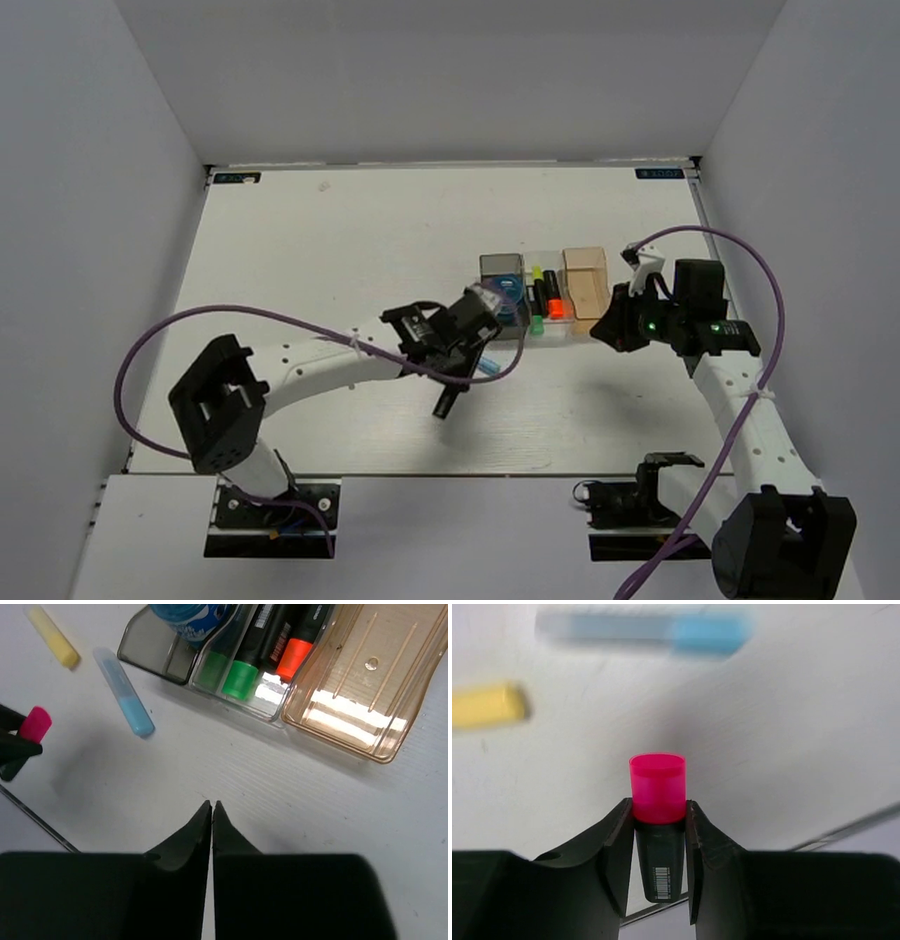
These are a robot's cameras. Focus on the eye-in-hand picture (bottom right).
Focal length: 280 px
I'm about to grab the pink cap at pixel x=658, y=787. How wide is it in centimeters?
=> 2.6
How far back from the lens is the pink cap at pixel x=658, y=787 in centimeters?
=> 12.4
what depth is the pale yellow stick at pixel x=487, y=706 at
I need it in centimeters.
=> 16.9
